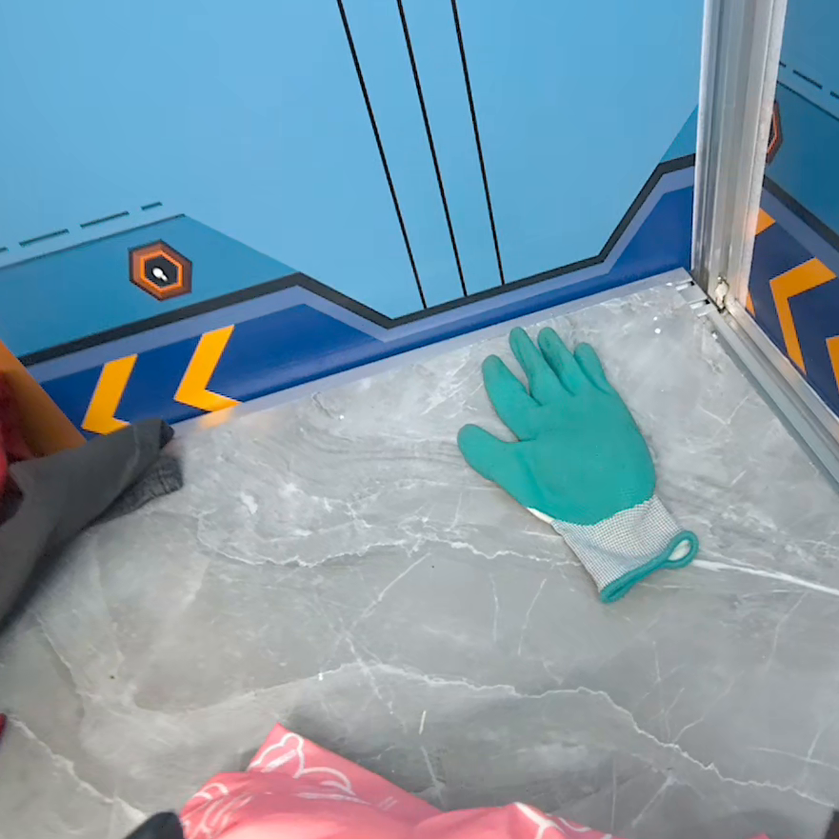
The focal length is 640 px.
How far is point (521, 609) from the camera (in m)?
0.386
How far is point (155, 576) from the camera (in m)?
0.448
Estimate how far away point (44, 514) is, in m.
0.426
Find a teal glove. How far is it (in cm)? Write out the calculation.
Pixel: (572, 469)
Opposite edges: (512, 496), (636, 426)
Span in pixels = √((636 − 512)² + (496 − 426)²) = 142 px
Actual span ≈ 9.5 cm
Depth = focal length × actual span ÷ span in pixels = 640 × 9.5 ÷ 142 = 42.8 cm
